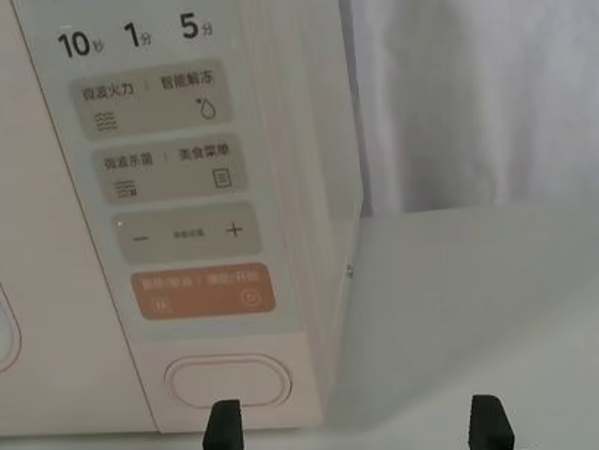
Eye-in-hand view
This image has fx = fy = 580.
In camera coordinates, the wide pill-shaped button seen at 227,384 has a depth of 255 mm.
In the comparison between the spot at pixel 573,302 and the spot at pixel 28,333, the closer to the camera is the spot at pixel 28,333.
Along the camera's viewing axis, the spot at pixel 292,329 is 239 mm out.
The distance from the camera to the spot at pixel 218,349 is 247 mm.
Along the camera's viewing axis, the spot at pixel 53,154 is 221 mm out.
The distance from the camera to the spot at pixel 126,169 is 218 mm.
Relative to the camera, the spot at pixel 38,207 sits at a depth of 232 mm.
